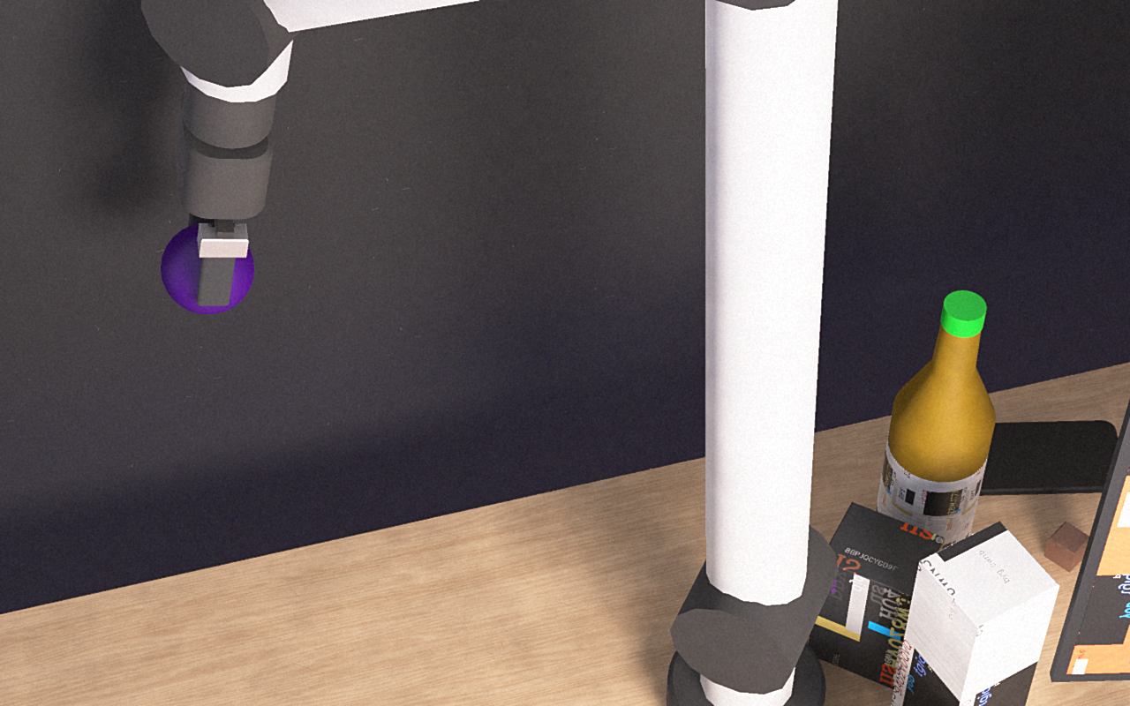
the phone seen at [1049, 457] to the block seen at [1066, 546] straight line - 0.11 metres
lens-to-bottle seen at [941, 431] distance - 1.54 metres
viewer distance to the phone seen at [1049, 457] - 1.77 metres
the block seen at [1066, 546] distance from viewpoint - 1.69 metres
